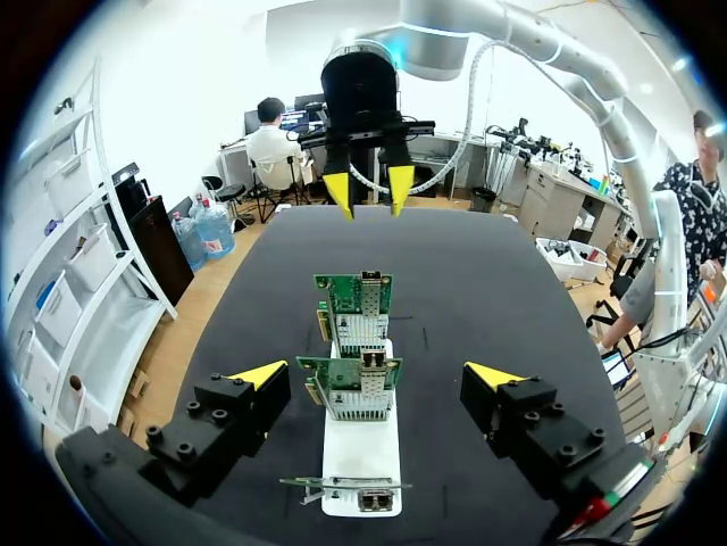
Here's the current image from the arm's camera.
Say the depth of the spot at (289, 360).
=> Around 29.2 cm.
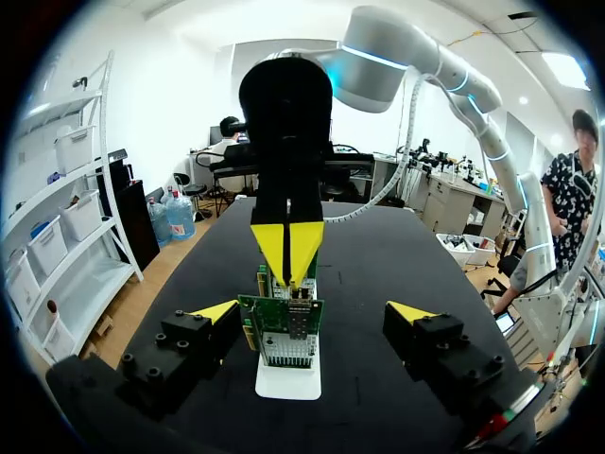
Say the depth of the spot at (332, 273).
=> Around 39.4 cm.
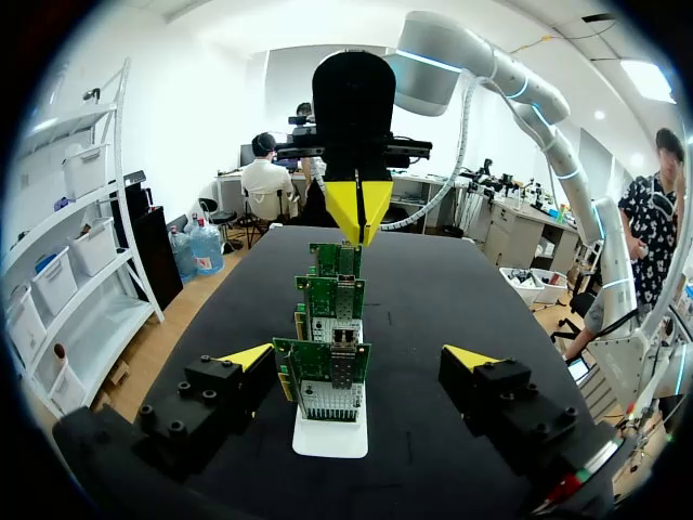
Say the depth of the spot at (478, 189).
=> Around 209.1 cm.
